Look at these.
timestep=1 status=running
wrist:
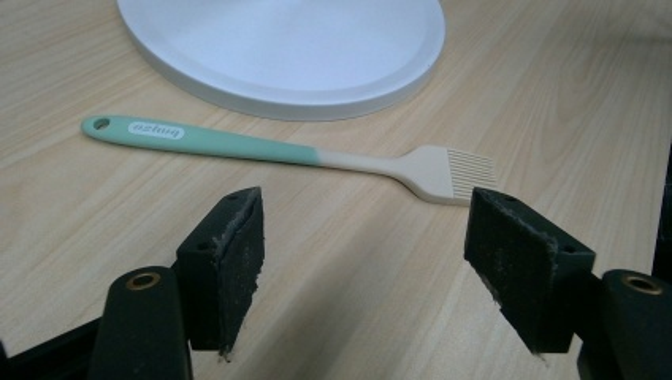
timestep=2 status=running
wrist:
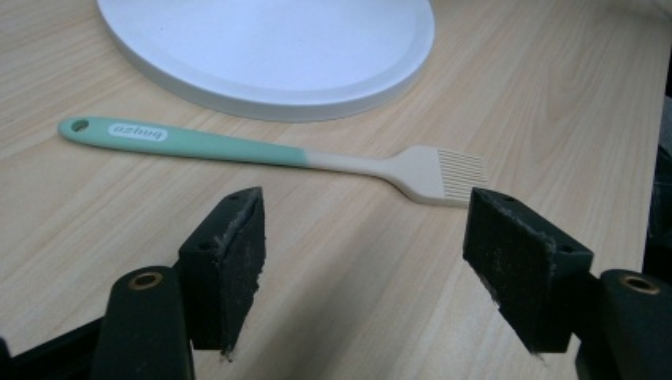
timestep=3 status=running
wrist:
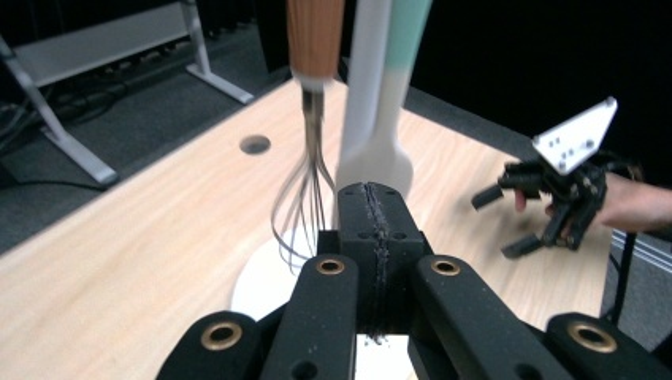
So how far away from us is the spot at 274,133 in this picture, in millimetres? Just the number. 579
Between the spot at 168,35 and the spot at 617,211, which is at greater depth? spot at 168,35
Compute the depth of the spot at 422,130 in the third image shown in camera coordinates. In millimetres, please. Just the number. 609
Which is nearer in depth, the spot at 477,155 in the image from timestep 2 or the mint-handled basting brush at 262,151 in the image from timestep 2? mint-handled basting brush at 262,151 in the image from timestep 2
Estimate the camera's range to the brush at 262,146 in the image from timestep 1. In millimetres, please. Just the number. 165
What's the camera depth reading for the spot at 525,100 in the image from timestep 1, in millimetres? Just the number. 229
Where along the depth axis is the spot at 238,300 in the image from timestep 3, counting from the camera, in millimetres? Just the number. 373
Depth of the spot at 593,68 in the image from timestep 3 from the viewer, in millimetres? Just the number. 1135
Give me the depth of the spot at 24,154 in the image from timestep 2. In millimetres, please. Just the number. 144
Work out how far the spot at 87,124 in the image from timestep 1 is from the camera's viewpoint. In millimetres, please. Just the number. 154
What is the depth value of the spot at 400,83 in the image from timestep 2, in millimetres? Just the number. 199
